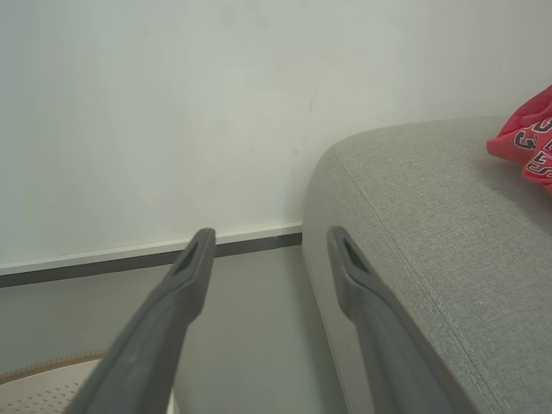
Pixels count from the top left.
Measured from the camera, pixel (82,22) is 42 cm away.
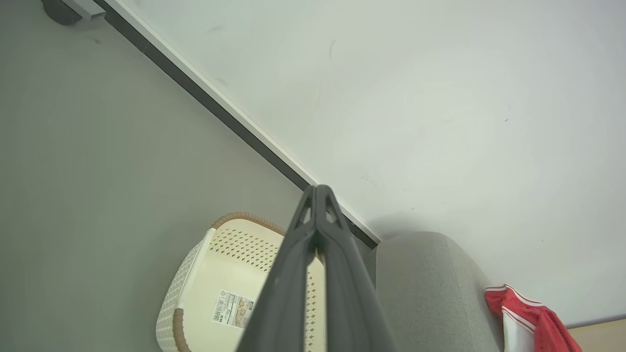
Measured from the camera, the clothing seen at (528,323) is 52 cm away.
